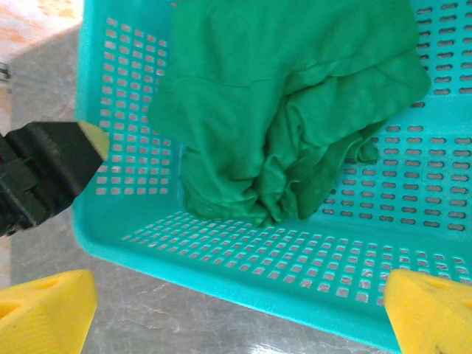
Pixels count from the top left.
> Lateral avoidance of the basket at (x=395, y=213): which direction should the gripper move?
Left
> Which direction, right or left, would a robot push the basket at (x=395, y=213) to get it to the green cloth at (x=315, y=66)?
Left
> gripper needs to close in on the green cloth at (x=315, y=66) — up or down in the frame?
Up
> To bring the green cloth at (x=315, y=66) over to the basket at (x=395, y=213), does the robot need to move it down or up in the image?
Down
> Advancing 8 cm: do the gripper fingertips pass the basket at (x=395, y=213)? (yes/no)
No
